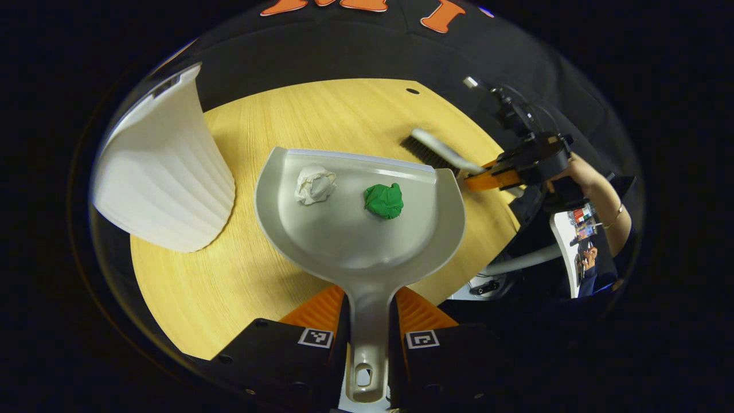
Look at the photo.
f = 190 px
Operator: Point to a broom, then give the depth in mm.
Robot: (438, 150), 280 millimetres
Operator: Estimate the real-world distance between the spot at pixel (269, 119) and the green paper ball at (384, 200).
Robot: 350 millimetres.
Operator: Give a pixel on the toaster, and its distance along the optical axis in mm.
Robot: I can't find the toaster in this picture.
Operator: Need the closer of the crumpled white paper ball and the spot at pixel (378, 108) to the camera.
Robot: The crumpled white paper ball.
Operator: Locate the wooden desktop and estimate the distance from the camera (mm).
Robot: (321, 109), 357 millimetres
